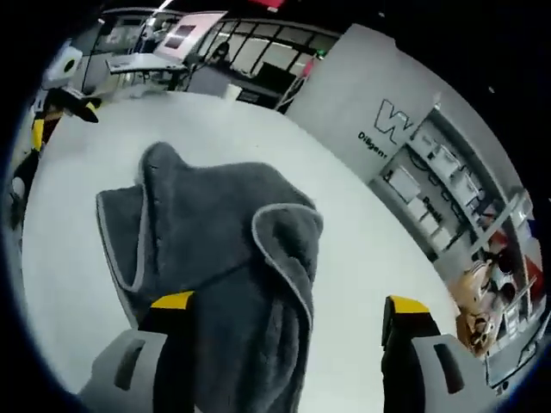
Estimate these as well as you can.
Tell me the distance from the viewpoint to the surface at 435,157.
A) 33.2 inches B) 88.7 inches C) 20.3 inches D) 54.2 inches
D
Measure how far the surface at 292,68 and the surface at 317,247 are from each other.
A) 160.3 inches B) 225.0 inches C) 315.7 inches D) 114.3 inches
A
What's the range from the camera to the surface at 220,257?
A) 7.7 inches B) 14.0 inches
A
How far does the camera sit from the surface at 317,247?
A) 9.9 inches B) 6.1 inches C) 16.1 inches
A
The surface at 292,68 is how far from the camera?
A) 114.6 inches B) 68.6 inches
A
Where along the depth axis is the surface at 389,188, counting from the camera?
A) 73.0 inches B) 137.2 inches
A
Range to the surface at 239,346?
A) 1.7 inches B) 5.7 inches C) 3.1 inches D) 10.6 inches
B
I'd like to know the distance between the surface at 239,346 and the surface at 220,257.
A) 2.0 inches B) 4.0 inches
B
